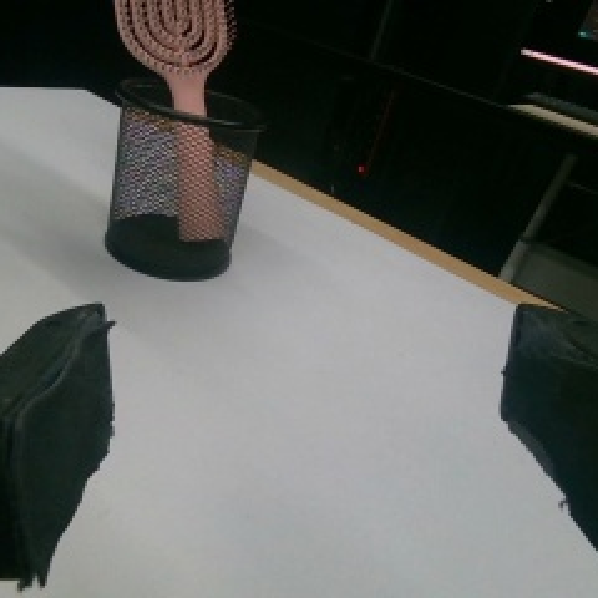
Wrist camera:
If this photo were printed as a transparency, would the cup appear on the left or right when viewed face-down?
[A] left
[B] right
=> B
If you cut the picture in two and binned the half without the cup, which half, right or left, did you bin?
[A] right
[B] left
=> A
